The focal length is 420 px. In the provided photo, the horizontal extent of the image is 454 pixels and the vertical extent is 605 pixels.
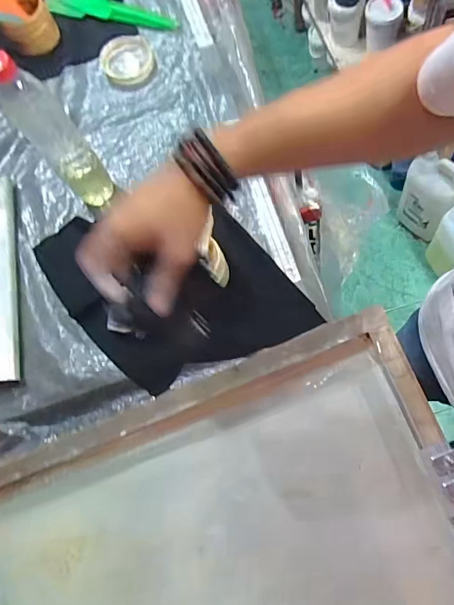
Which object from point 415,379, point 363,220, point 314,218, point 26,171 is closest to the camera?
point 415,379

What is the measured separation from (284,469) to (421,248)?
134.2 cm

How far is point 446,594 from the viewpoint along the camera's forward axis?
0.395 m

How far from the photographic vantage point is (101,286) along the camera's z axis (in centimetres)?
40.3

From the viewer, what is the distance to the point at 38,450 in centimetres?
57.0

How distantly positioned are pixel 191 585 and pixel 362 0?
6.131ft

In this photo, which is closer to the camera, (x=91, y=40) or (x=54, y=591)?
(x=54, y=591)

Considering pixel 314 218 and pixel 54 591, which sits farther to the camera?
pixel 314 218

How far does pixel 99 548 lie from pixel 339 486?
0.319 m

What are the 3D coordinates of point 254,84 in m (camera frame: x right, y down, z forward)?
(0.067, -0.342, 0.767)

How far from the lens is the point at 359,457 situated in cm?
48.9

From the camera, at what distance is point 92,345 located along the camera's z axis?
0.674m

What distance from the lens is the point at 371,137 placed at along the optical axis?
1.209ft

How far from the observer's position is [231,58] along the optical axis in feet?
2.813

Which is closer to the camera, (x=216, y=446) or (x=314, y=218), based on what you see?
(x=216, y=446)

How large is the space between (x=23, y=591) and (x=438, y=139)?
0.705m

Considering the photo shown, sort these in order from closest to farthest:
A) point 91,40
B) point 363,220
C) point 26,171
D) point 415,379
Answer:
1. point 415,379
2. point 26,171
3. point 91,40
4. point 363,220

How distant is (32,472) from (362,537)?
43.2cm

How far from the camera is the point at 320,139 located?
1.192 ft

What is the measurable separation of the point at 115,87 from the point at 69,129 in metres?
0.233

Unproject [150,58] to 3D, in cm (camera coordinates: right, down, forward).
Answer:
(-11.1, -42.7, 90.7)

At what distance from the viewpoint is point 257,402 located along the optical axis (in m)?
0.547

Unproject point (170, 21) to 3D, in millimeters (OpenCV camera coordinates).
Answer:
(-77, -508, 937)
